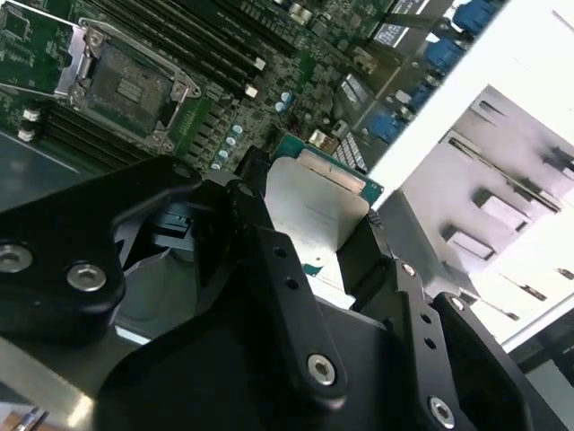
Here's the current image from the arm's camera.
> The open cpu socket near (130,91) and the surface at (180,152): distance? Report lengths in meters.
approximately 0.064 m
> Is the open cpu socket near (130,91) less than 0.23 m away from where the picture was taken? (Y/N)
N
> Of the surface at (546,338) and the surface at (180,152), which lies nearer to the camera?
the surface at (180,152)
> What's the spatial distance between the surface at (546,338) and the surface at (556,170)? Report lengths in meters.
approximately 1.456 m
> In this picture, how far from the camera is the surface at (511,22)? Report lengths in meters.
approximately 0.133 m
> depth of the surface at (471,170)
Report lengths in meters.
approximately 0.337 m
